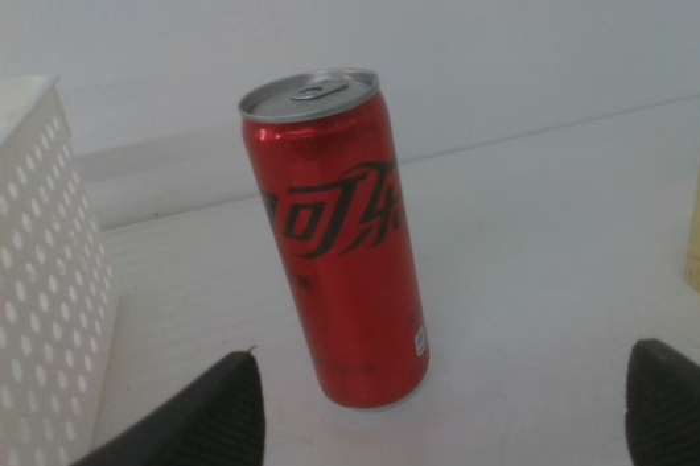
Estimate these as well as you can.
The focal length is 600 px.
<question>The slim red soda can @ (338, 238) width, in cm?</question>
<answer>Something like 5.1 cm.</answer>
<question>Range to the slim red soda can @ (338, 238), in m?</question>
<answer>Estimated at 0.219 m.</answer>
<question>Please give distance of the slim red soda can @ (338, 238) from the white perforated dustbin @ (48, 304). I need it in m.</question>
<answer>About 0.148 m apart.</answer>
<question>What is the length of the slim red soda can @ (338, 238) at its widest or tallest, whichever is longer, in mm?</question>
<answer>It comes to about 150 mm.</answer>
